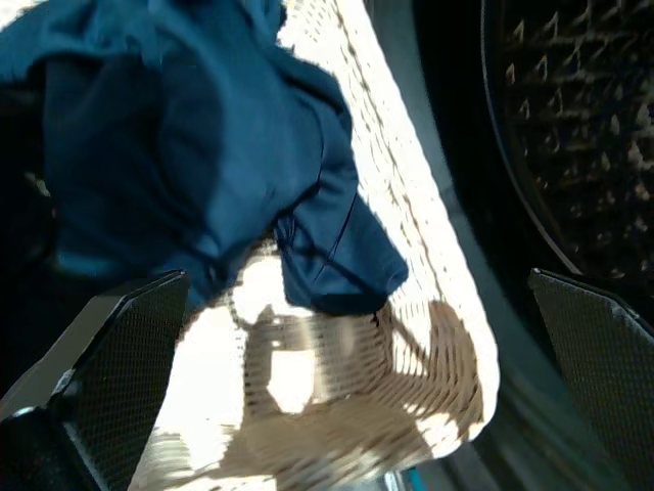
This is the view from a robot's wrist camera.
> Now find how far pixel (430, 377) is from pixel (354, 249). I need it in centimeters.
Somewhere around 8.3 centimeters.
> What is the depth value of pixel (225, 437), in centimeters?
It's about 20.2 centimeters away.
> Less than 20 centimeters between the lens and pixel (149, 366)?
yes
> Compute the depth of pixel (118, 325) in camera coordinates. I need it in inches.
Looks like 2.8 inches.
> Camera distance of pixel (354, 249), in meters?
0.241 meters.
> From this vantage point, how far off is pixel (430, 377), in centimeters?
About 21.2 centimeters.
